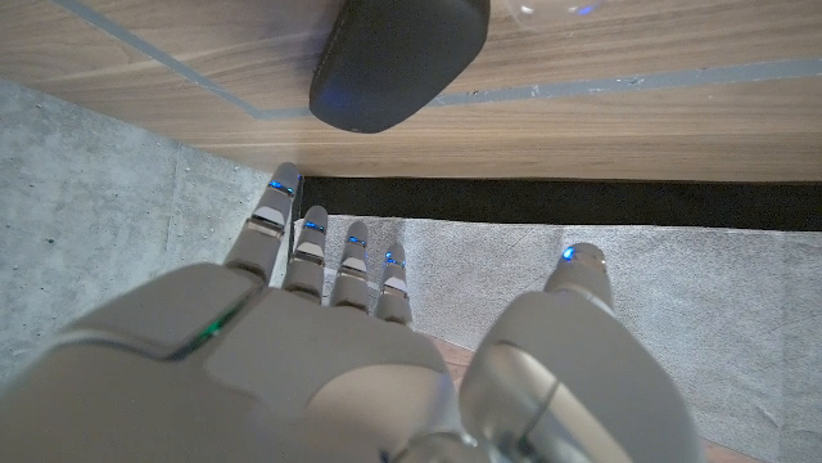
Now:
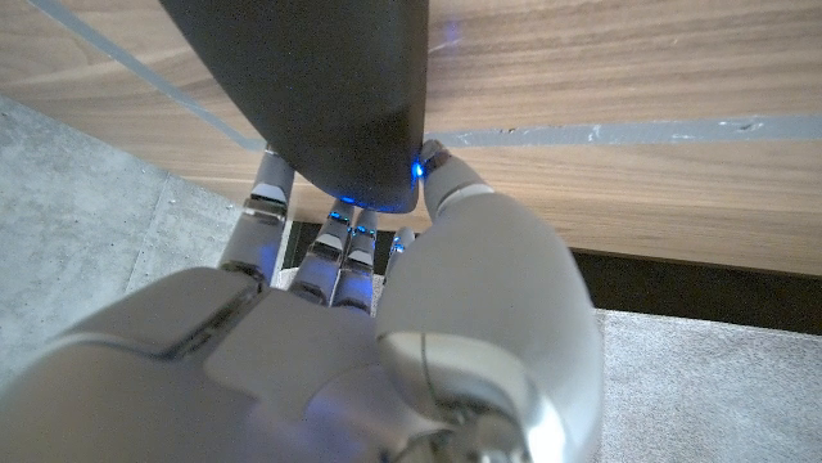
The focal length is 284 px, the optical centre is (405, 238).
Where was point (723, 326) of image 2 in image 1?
[651, 228]
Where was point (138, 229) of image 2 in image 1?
[165, 197]
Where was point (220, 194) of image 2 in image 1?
[226, 158]
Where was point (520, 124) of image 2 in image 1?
[481, 88]
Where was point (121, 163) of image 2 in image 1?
[139, 139]
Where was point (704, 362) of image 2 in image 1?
[635, 256]
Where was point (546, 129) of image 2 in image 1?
[500, 90]
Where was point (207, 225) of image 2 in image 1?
[220, 188]
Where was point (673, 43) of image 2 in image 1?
[570, 35]
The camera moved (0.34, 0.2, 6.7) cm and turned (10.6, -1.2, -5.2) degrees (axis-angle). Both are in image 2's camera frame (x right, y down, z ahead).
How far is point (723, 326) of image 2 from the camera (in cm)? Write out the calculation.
Match in image 1: (651, 228)
Lens distortion: small
With the camera's turn undone = (651, 228) rotated by (-10.6, 1.2, 5.2) degrees = (664, 305)
Parallax in x = 664 - 723 = -59 px
Pixels from centre = 664 - 405 = 259 px
Depth = (focal length * move right - pixels from centre * move ahead) / parallax = (284 * 0.34 - 259 * 6.7) / (-59) = (96.56 - 1735.3) / (-59) = -1638.74 / (-59) = 27.8 cm
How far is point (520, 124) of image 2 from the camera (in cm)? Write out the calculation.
Match in image 1: (481, 88)
Lens distortion: small, but non-square pixels can throw off triangulation
Depth by eye ~ 16.3 cm
